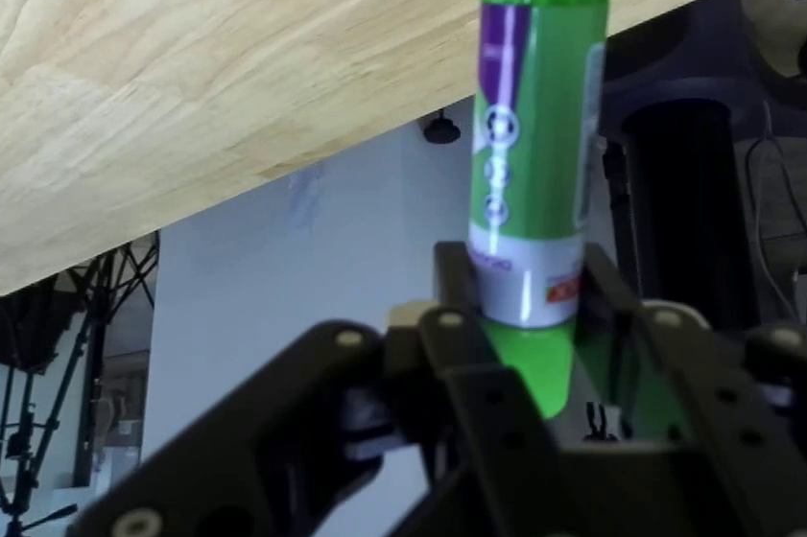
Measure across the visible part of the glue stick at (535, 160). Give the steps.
True size: about 2.4 cm
Edge pixels: (473, 155), (594, 165)
Size in pixels = sqrt((594 - 473)^2 + (165 - 155)^2) = 121 px
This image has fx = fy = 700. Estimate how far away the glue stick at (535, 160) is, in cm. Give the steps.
Distance = focal length * true size / size in pixels = 700 * 2.4 / 121 = 13.9 cm
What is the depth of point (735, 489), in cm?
7.8
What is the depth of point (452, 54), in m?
0.42
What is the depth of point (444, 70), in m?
0.43
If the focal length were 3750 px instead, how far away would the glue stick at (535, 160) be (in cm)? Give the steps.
Distance = focal length * true size / size in pixels = 3750 * 2.4 / 121 = 74.4 cm
